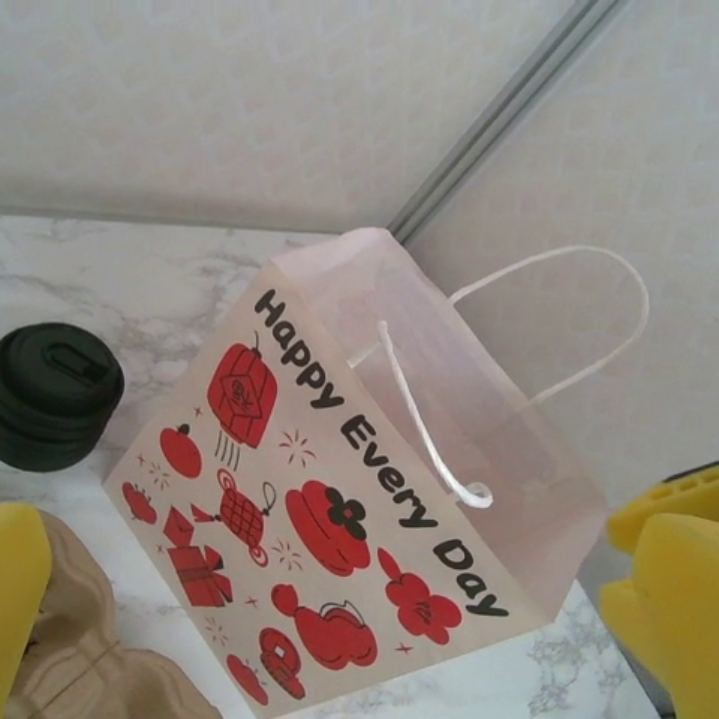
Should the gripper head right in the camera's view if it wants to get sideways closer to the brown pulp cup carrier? No
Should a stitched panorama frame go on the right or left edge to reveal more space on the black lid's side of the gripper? Left
